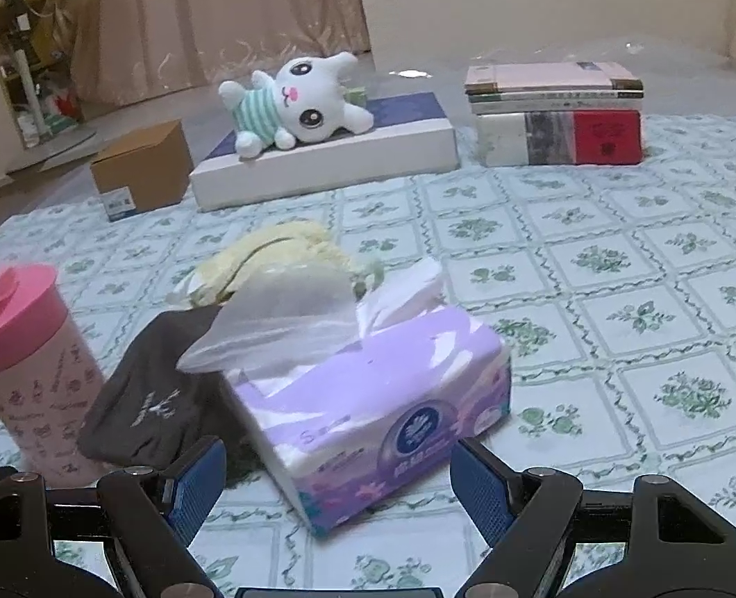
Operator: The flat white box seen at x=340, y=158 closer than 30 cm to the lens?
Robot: No
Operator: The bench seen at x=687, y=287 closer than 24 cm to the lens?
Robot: No
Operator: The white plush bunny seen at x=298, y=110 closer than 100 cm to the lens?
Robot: Yes
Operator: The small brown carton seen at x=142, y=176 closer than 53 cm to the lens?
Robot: No
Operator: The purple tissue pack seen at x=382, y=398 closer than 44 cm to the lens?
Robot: Yes
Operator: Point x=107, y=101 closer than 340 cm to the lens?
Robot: Yes
